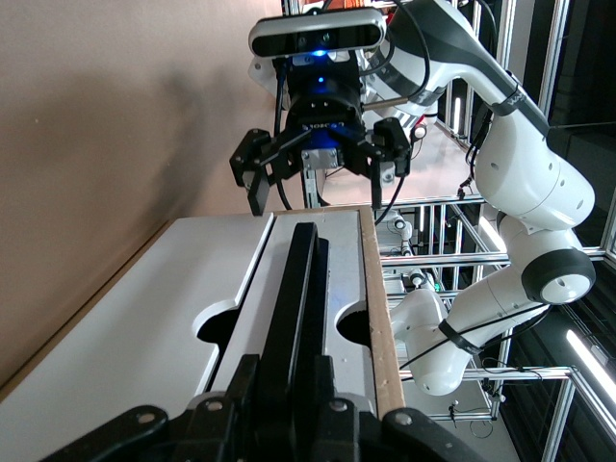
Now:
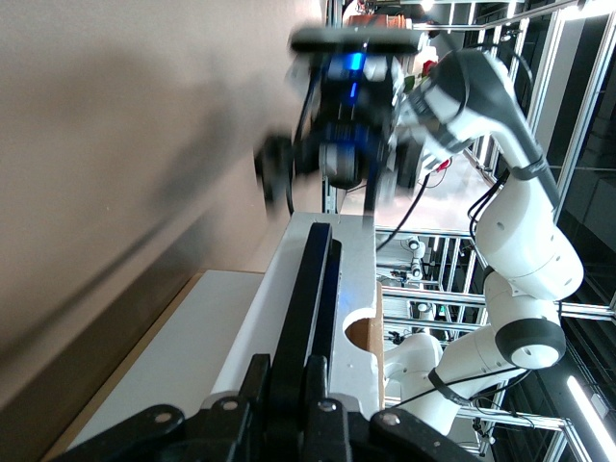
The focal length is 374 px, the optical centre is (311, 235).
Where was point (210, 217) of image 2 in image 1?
[176, 164]
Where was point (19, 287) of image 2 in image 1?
out of view
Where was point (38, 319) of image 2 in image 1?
out of view
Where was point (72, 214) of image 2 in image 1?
out of view
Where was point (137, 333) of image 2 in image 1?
[101, 278]
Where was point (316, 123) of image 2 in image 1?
moved
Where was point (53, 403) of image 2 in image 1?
out of view
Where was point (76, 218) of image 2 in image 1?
out of view
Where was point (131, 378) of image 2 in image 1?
[96, 320]
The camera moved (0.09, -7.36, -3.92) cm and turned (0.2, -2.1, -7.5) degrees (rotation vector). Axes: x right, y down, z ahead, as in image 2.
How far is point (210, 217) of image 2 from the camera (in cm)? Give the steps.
Match in image 1: (176, 164)
Lens distortion: small
Corrected for the turn = (176, 164) rotated by (-0.2, 2.1, 7.5) degrees = (201, 150)
Disparity in y = 150 − 217 = -67 px
Pixels from centre = 150 − 235 = -85 px
Depth = (focal length × move down − pixels from centre × move ahead) / disparity = (374 × (-7.36) − (-85) × (-3.92)) / (-67) = (-2752.64 − 333.2) / (-67) = -3085.84 / (-67) = 46.1 cm
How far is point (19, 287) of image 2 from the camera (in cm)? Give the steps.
Match in image 1: out of view, so can't triangulate
Estimated depth ≈ 20.7 cm
